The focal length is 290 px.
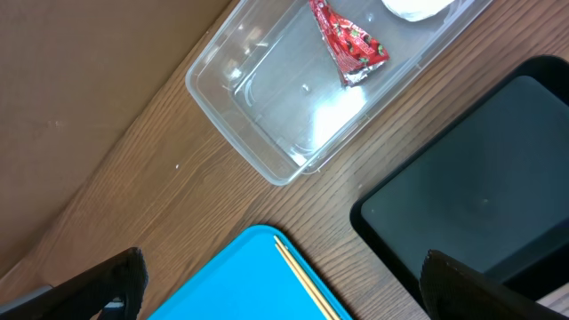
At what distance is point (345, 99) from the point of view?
1.296ft

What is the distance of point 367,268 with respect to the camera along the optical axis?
15.37 inches

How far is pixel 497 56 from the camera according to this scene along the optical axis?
34.0cm

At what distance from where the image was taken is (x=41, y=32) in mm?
300

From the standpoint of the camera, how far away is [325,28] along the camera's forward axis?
376mm

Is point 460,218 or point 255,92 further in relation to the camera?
point 255,92

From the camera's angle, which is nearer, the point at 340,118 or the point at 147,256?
the point at 340,118

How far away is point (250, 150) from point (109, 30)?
0.740ft

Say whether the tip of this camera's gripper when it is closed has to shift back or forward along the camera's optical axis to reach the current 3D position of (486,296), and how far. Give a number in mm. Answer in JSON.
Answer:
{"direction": "back", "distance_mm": 29}

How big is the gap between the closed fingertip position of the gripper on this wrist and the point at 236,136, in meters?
0.272

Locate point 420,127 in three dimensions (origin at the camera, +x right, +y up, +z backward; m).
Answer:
(0.177, 0.040, -0.369)

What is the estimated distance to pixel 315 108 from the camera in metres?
0.409

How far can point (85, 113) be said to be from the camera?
0.421 metres

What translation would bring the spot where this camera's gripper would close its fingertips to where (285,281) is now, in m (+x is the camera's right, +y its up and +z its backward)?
(0.006, -0.146, -0.331)

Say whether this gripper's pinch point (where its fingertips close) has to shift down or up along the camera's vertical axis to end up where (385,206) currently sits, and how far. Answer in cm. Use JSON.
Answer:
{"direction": "down", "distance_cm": 2.8}

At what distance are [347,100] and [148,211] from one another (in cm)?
38.5

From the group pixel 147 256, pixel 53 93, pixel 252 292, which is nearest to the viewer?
pixel 53 93

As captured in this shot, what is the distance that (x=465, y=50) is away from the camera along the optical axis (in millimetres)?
351

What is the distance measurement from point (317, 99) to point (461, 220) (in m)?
0.241

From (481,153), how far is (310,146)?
21.1 cm

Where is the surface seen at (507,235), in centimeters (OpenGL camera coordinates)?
(26.7, -9.1, -33.9)

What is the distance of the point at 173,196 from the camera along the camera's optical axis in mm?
490

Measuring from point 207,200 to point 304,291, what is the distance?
205 mm

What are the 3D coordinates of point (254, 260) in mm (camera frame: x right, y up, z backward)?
(-42, -155, -442)

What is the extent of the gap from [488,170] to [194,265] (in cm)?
44.9

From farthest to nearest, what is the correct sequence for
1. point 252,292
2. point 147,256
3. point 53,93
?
point 147,256, point 252,292, point 53,93

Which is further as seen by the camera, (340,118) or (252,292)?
(252,292)
